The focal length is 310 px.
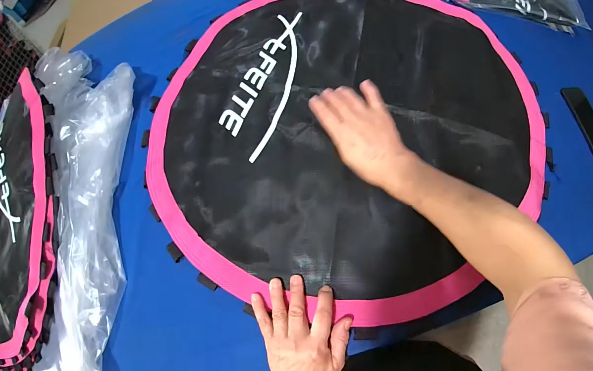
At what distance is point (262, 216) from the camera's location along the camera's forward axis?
1.433 ft

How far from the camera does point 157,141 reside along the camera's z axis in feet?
1.713

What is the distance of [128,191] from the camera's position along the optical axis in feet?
1.633

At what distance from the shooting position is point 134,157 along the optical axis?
0.514 meters

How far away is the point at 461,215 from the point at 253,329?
12.05 inches

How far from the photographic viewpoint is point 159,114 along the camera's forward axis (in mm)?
547

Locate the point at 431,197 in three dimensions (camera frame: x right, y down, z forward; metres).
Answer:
(0.157, 0.012, 0.335)

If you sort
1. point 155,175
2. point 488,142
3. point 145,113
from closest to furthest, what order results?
point 488,142
point 155,175
point 145,113

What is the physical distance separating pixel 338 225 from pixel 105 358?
1.525 ft

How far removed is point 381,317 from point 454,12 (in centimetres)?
63.8

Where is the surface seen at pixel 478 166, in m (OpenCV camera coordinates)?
(0.273, -0.035, 0.405)

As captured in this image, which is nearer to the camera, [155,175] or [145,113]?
[155,175]

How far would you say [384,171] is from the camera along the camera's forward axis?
377 mm

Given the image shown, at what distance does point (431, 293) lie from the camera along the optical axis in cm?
36.3

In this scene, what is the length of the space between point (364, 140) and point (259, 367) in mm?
345

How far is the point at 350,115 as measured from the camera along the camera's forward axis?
41.5cm

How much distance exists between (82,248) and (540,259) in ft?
2.079

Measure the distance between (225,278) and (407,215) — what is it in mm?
266

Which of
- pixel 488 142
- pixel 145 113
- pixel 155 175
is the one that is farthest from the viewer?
pixel 145 113

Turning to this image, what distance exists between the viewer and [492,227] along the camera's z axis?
27.3cm

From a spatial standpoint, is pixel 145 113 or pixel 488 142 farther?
pixel 145 113

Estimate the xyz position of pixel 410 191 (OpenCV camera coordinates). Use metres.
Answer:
(0.138, 0.006, 0.357)
